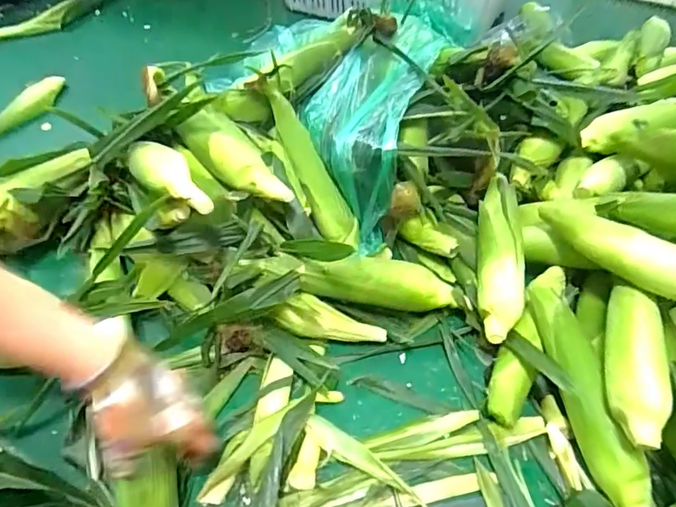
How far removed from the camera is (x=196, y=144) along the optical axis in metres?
0.65

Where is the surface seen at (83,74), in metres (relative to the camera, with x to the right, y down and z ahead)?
(-0.552, -0.389, 1.095)

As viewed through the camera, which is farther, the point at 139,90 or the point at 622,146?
the point at 139,90

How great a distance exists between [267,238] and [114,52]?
81.2cm

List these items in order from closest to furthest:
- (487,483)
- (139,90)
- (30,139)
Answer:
(487,483) < (30,139) < (139,90)

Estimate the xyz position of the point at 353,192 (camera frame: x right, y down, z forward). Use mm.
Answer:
(21, -83, 689)

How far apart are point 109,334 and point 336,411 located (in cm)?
27.3

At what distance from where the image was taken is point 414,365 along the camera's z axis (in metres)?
0.61

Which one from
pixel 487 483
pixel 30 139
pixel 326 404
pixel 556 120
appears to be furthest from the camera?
pixel 30 139

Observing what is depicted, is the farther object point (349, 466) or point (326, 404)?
point (326, 404)

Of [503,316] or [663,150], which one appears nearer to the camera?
[503,316]

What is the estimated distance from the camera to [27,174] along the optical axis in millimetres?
741

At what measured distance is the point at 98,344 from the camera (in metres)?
0.39

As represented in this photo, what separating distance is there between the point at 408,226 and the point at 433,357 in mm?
185

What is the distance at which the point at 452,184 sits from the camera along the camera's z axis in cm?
72.5

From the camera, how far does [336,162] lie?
0.66 meters

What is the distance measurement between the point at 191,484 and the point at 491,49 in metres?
0.67

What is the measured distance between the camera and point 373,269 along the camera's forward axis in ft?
1.98

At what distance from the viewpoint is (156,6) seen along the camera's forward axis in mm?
1275

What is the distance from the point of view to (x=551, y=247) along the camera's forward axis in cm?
64.8

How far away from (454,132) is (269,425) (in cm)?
44.6

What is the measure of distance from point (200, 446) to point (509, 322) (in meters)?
0.36

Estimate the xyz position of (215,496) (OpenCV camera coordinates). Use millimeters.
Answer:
(-122, 241, 500)
